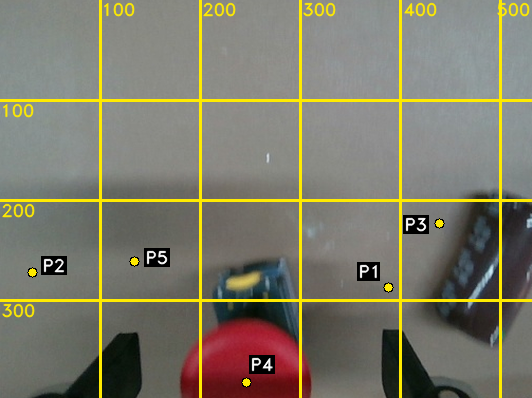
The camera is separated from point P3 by 0.19 m.
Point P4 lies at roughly 0.13 m from the camera.
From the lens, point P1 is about 0.19 m away.
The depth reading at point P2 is 0.20 m.
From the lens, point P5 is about 0.19 m away.
